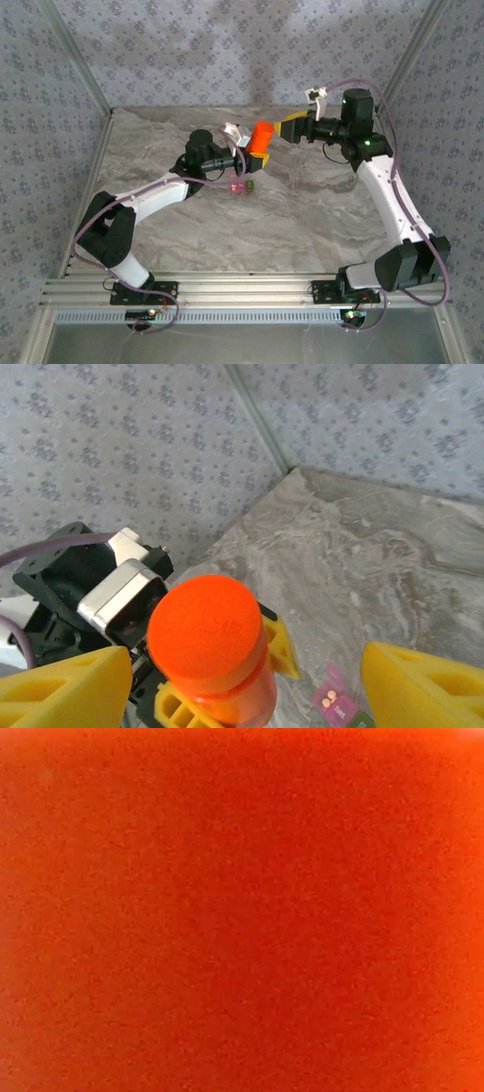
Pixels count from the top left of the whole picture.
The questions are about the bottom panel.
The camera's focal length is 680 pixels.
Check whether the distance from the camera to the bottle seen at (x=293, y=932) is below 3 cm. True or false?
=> false
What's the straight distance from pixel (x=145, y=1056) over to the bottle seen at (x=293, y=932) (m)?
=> 0.013 m
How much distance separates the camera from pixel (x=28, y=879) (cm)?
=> 4.5 cm
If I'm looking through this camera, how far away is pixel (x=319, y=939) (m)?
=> 0.041 m
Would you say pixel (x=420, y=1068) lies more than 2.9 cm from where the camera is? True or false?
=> true
